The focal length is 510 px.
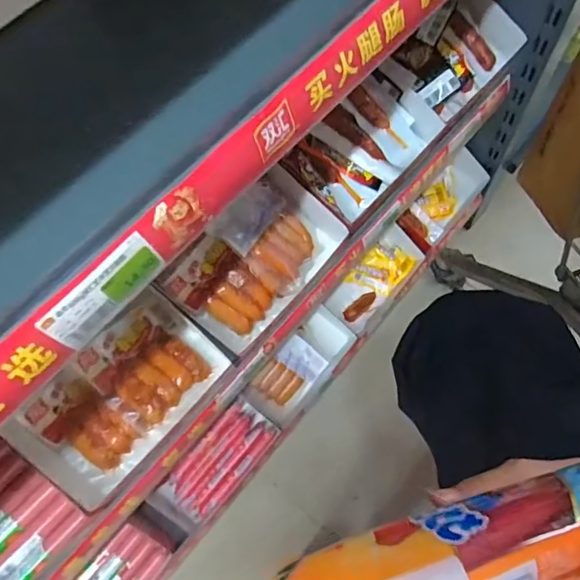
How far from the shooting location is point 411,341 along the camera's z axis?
1.915ft

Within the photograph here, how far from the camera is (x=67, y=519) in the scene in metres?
0.55

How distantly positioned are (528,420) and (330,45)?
0.42 m

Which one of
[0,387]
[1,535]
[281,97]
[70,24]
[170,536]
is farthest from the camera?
[170,536]

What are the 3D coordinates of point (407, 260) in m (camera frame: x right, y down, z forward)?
(0.220, -0.054, 0.904)

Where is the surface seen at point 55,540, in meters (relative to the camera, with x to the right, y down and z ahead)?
(-0.232, 0.255, 0.548)

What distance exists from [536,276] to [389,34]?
1.895 ft

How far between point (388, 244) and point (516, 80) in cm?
34.0

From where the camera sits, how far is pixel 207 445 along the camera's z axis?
796mm

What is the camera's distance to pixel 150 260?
13.74 inches

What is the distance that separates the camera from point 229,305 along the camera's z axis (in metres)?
0.60

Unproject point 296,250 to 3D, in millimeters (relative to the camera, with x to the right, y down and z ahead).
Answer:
(12, -47, 609)

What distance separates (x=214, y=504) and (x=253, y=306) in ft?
1.22

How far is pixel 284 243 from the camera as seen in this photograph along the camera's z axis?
60.3 cm

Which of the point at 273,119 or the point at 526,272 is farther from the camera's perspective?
the point at 526,272

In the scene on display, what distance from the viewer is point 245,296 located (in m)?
0.59

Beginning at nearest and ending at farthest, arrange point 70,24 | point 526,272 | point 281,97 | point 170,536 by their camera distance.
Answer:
point 281,97, point 70,24, point 170,536, point 526,272

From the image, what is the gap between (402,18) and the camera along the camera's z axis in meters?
0.40

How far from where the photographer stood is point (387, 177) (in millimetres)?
653

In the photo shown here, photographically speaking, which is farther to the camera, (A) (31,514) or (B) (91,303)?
(A) (31,514)

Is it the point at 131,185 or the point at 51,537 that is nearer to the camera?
the point at 131,185

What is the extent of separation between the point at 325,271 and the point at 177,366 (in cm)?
20.7

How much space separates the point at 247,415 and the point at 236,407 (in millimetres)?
22
